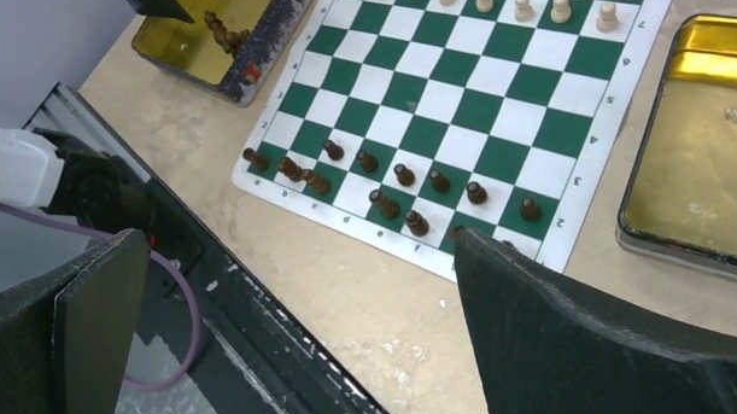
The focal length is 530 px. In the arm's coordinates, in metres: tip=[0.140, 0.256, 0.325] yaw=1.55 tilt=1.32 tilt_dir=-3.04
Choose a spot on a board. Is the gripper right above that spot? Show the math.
Board: at (474, 95)
Where the gripper would land: (480, 345)
Offset right in the picture ≈ 0.024 m
Offset up in the picture ≈ 0.218 m
Picture right, in the arm's axes = (cos(yaw), sin(yaw)) = (cos(1.55), sin(1.55)) = (0.021, 1.000)
Picture up, in the arm's axes = (-sin(yaw), cos(yaw)) = (-1.000, 0.021)
Move = offset right × picture right + offset up × picture up = 0.024 × (0.021, 1.000) + 0.218 × (-1.000, 0.021) = (-0.217, 0.029) m
Target = tip + move = (0.140, 0.256) + (-0.217, 0.029) = (-0.077, 0.285) m
Distance to move = √((-0.217)² + 0.029²) = 0.219 m
Lined up (within 0.02 m)? 0.219 ≥ 0.02, so no
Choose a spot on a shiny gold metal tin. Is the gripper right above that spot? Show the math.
Shiny gold metal tin: at (712, 213)
Where the gripper would land: (480, 345)
Offset right in the picture ≈ 0.172 m
Offset up in the picture ≈ 0.082 m
Picture right, in the arm's axes = (cos(yaw), sin(yaw)) = (cos(1.55), sin(1.55)) = (0.021, 1.000)
Picture up, in the arm's axes = (-sin(yaw), cos(yaw)) = (-1.000, 0.021)
Move = offset right × picture right + offset up × picture up = 0.172 × (0.021, 1.000) + 0.082 × (-1.000, 0.021) = (-0.078, 0.174) m
Target = tip + move = (0.140, 0.256) + (-0.078, 0.174) = (0.062, 0.430) m
Distance to move = √((-0.078)² + 0.174²) = 0.191 m
Lined up (within 0.02 m)? 0.191 ≥ 0.02, so no
